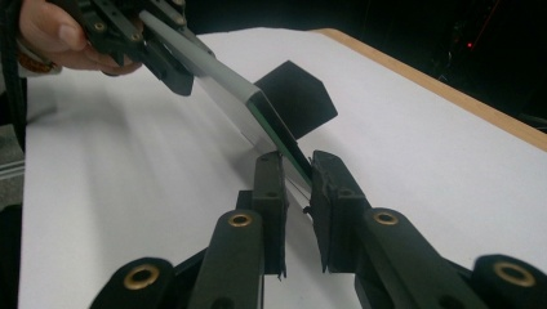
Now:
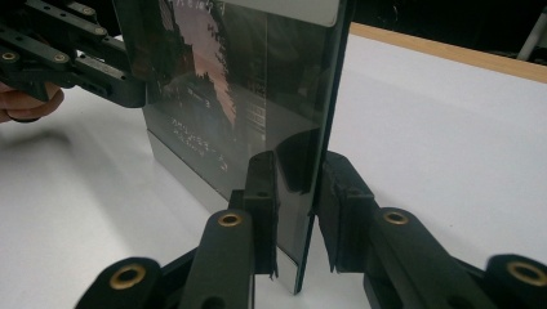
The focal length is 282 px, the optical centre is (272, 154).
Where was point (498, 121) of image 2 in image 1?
[526, 189]
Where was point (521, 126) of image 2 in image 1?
[546, 199]
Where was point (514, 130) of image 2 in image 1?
[538, 200]
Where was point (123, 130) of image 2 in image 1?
[218, 117]
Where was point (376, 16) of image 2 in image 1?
[429, 57]
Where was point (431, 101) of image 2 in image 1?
[472, 158]
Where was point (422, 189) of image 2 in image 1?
[451, 226]
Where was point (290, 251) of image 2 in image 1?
hidden
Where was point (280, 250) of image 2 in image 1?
hidden
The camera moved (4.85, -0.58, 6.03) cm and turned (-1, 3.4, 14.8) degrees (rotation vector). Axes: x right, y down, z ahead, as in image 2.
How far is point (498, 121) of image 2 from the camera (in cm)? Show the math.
Match in image 1: (526, 189)
Lens distortion: small
With the camera's turn undone = (526, 189) rotated by (1, -3.4, -14.8) degrees = (497, 122)
Shift in x = 497 - 498 = -1 px, too small to triangulate
Depth ≈ 23.6 cm
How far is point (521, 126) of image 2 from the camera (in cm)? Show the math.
Match in image 1: (546, 199)
Lens distortion: small
With the camera's turn undone = (546, 199) rotated by (1, -3.4, -14.8) degrees = (517, 126)
Shift in x = 517 - 521 = -4 px, too small to triangulate
Depth ≈ 23.0 cm
